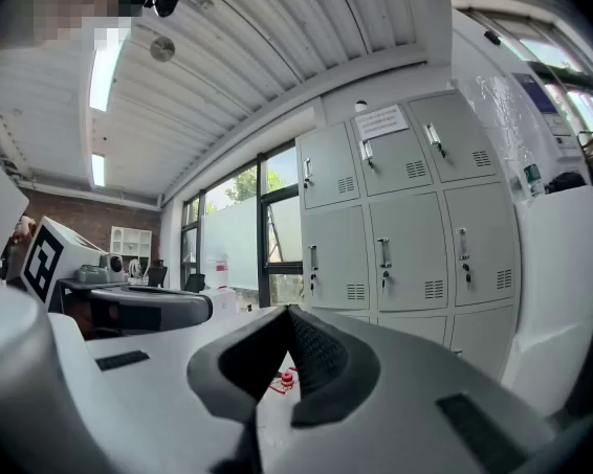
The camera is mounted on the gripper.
camera proximity pixel (236, 276) vs pixel (369, 314) ... Pixel (369, 314).
extra camera distance pixel (156, 277) compared to pixel (248, 296) ... 0.46 m.
pixel (160, 183) camera depth ... 2.73 m.
3D distance between pixel (248, 296) and pixel (156, 277) ... 2.12 m.
pixel (165, 103) observed depth ... 1.08 m.
pixel (234, 137) camera depth ... 1.73 m.
pixel (234, 137) / pixel (236, 276) distance ... 1.87 m.
